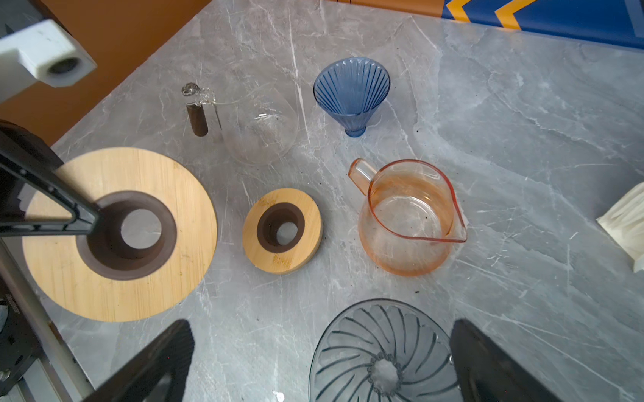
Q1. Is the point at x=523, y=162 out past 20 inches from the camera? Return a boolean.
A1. False

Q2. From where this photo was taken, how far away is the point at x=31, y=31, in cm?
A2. Roughly 15.3 centimeters.

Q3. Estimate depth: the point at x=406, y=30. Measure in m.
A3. I'd estimate 0.450 meters.

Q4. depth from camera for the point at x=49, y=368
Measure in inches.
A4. The point at x=49, y=368 sits about 12.9 inches away.

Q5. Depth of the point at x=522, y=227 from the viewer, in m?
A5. That's 0.281 meters.

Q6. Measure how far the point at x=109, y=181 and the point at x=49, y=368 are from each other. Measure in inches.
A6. ~12.2 inches

